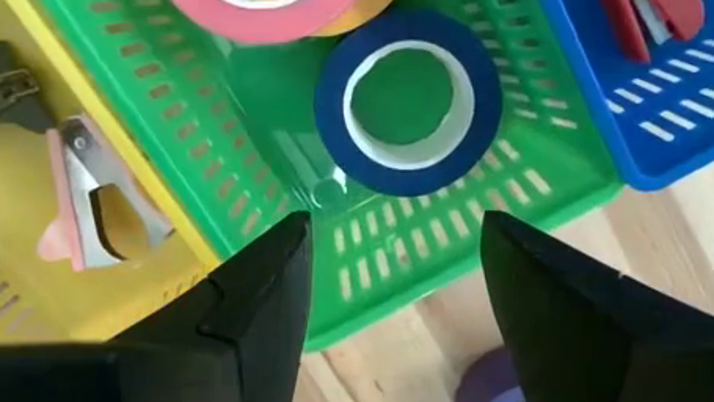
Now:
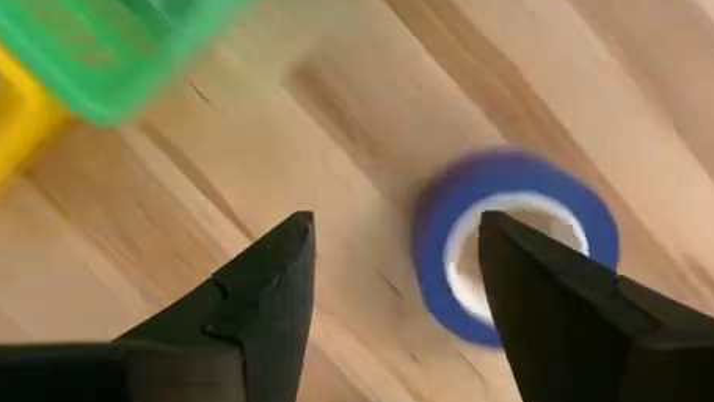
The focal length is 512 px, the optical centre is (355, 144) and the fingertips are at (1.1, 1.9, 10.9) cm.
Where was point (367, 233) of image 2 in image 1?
[427, 378]
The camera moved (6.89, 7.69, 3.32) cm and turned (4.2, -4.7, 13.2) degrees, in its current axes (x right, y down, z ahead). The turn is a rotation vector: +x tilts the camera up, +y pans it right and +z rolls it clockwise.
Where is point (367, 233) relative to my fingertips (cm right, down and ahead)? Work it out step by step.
In image 1: (427, 378)
Lens distortion: small
Without the rotation = (427, 378) rotated by (-4.2, 4.7, -13.2) degrees = (533, 401)
Disparity in y = 401 - 233 = 168 px
Pixels from centre = 401 - 144 = 257 px
Depth = (focal length * move down - pixels from centre * move ahead) / disparity = (512 * 7.69 - 257 * 3.32) / 168 = (3937.28 - 853.24) / 168 = 3084.04 / 168 = 18.4 cm
Right of the camera = (x - centre x) * depth / focal length = (367 - 355) * 18.4 / 512 = 0.4 cm
Down from the camera = (y - centre y) * depth / focal length = (233 - 144) * 18.4 / 512 = 3.2 cm
From the fingertips = (right, down, depth) - fingertips = (0.4, 3.2, 18.4) - (1.1, 1.9, 10.9) = (-0.7, 1.3, 7.5) cm
Between the fingers? no
